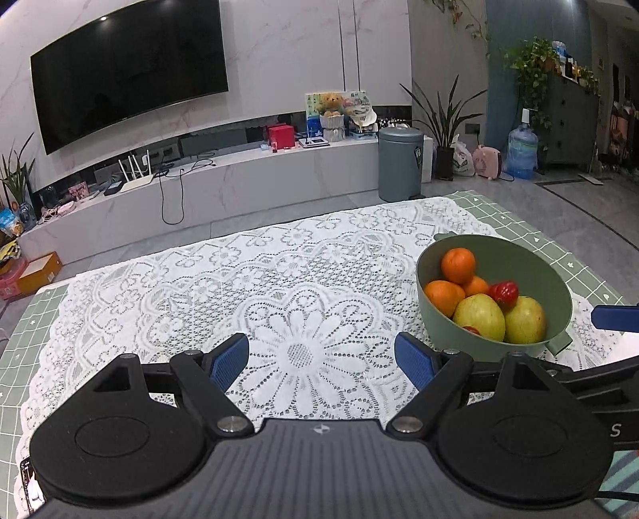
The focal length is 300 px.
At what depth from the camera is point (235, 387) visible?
0.993 feet

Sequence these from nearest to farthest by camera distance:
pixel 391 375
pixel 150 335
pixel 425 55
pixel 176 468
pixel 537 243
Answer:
pixel 176 468, pixel 391 375, pixel 150 335, pixel 537 243, pixel 425 55

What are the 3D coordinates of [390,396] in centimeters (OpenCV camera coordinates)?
(7.1, 13.3, 28.3)

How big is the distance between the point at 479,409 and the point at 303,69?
187.0 centimetres

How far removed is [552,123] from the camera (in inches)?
70.77

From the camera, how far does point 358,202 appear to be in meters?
1.663

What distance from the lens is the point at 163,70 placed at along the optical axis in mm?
1166

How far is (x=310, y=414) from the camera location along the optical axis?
0.273 meters

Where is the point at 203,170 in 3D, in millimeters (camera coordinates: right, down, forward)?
(-619, -510, 1425)

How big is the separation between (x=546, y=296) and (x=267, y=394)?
35.8 cm

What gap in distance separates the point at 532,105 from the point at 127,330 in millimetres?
2919

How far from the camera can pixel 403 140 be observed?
139.7 centimetres

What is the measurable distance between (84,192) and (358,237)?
187.1cm

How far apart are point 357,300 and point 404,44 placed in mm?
1946

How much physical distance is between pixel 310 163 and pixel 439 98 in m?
1.104

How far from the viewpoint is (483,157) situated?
186.1cm

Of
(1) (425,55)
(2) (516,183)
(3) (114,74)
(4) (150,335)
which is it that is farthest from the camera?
(2) (516,183)

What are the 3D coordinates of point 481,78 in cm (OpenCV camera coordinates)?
(126.0, -148.2, 174.5)

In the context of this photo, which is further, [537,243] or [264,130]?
[264,130]

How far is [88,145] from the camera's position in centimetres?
128.6

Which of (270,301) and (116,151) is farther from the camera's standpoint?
(116,151)

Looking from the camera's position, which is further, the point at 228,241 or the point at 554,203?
the point at 554,203

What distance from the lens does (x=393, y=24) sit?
4.643ft
